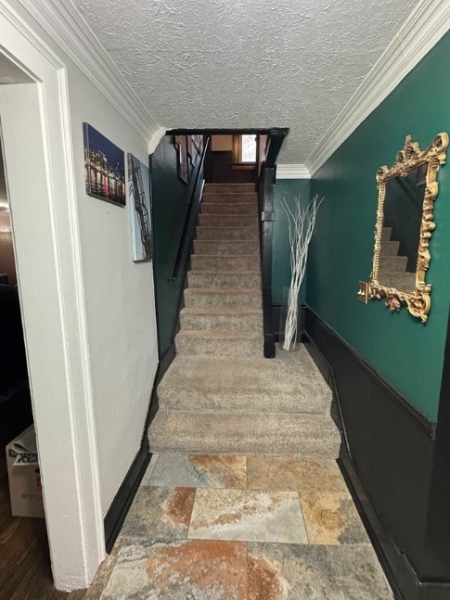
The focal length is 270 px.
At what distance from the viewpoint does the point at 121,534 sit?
1.39 m

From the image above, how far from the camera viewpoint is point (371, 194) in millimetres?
1465

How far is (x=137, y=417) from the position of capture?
178cm

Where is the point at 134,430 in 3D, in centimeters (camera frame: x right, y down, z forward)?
(-56, 80, 171)

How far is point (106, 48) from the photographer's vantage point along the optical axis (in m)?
1.07

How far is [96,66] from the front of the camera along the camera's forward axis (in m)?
1.12

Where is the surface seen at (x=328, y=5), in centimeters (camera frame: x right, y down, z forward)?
(34, -98, 84)

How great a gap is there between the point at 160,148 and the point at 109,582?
2.67m

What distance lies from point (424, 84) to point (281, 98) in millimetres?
705

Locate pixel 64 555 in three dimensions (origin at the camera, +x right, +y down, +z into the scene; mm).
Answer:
(-662, 1057, 1178)

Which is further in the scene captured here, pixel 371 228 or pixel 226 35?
pixel 371 228

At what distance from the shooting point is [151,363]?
205 cm

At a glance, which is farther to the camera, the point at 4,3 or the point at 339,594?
the point at 339,594

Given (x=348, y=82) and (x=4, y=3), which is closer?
(x=4, y=3)

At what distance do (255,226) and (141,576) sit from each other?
3.47 meters

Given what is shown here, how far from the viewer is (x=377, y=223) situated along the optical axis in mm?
1366

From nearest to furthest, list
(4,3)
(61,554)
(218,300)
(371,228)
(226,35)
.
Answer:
(4,3), (226,35), (61,554), (371,228), (218,300)

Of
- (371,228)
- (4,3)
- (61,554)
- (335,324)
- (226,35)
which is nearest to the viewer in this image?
(4,3)

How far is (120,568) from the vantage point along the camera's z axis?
1247 mm

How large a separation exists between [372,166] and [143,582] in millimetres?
2264

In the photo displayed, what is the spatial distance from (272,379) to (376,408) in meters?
0.88

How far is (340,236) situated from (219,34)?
142 centimetres

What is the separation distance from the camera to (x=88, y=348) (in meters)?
1.15
